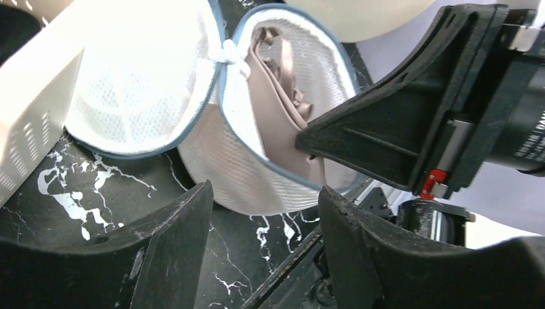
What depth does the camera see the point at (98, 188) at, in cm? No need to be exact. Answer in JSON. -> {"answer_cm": 24}
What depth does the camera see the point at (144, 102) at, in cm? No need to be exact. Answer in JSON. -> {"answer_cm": 21}
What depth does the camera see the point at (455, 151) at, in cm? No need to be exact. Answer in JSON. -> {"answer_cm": 15}
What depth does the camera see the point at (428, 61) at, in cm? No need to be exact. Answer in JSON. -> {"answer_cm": 14}
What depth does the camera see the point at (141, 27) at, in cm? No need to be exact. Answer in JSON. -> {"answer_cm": 20}
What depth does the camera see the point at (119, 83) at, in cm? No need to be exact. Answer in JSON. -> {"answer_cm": 21}
